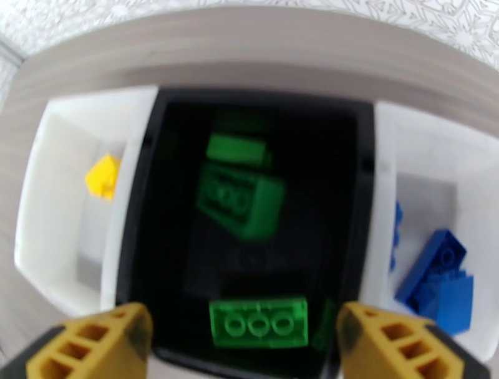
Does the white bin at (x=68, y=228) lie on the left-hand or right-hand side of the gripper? Left!
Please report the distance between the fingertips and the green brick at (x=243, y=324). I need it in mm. Looks like 77 millimeters.
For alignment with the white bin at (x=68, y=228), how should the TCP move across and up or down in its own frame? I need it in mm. Go 171 millimeters left and 37 millimeters down.
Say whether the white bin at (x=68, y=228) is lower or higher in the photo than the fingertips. The white bin at (x=68, y=228) is higher in the photo.
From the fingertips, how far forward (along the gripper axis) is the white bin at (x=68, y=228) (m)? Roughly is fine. I'd say 0.10 meters.
